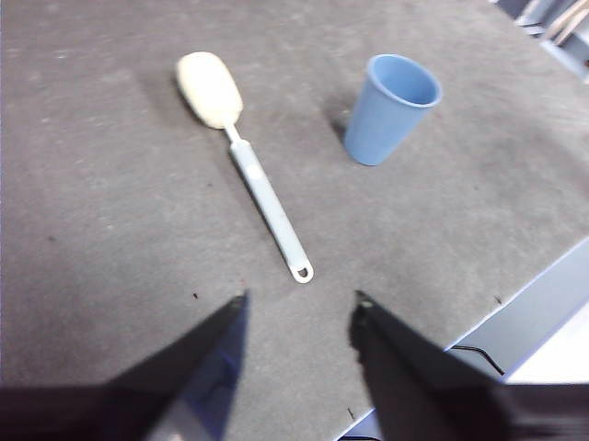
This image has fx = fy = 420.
**Question:** Tell me if the brush handle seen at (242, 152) is further right than the fingers. True or false?
**Answer:** False

**Question:** Need depth of the brush handle from the camera. (Unit: centimeters) Number only.
**Answer:** 42.1

